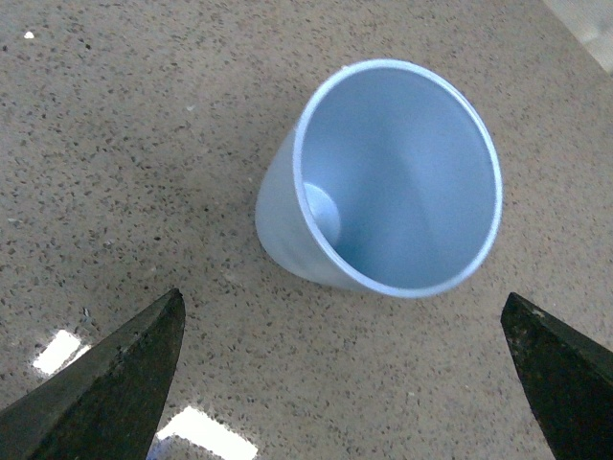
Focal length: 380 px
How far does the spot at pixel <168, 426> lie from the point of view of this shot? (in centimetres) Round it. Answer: 18 cm or so.
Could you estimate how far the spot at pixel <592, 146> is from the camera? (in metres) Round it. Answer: Approximately 0.33 m.
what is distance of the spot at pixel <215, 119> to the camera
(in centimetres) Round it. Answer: Close to 21 cm.
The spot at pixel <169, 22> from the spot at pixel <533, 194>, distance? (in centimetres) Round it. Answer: I'd say 28 cm.
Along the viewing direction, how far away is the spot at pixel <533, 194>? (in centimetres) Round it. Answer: About 30 cm from the camera.
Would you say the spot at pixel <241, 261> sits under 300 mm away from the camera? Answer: Yes.
